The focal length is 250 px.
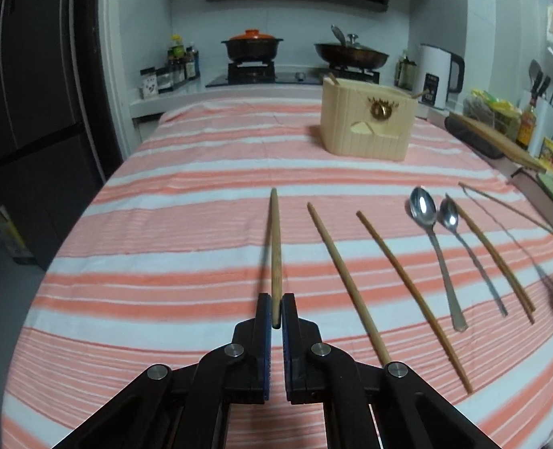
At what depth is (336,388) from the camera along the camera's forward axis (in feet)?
0.179

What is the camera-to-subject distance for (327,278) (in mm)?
214

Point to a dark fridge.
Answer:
(27, 112)

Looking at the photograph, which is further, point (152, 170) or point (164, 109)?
point (164, 109)

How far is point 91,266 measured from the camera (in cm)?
21.4

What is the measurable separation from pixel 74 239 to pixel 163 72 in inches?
28.88

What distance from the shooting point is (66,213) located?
2.616ft

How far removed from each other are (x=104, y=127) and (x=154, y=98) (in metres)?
0.187

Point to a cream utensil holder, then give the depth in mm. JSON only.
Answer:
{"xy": [368, 120], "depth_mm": 369}

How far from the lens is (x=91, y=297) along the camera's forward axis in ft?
0.606

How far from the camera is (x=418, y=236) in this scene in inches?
10.19

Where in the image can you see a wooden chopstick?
[274, 245]

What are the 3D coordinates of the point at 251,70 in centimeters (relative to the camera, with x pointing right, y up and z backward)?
(-9.6, 61.1, -84.0)

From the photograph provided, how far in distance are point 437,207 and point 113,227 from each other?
0.445m

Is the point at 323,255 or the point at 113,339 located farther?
the point at 323,255

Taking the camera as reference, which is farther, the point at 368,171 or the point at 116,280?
the point at 368,171

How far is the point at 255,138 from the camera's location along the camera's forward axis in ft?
1.524

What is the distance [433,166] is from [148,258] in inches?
19.66

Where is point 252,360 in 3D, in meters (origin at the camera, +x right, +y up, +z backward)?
(-0.007, -0.042, -0.068)

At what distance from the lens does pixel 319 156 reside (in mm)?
405
